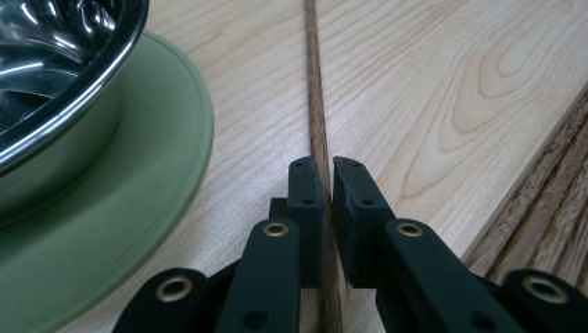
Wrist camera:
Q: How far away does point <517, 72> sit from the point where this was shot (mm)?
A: about 158 mm
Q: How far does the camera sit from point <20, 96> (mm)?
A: about 114 mm
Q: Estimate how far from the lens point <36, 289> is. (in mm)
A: about 91 mm
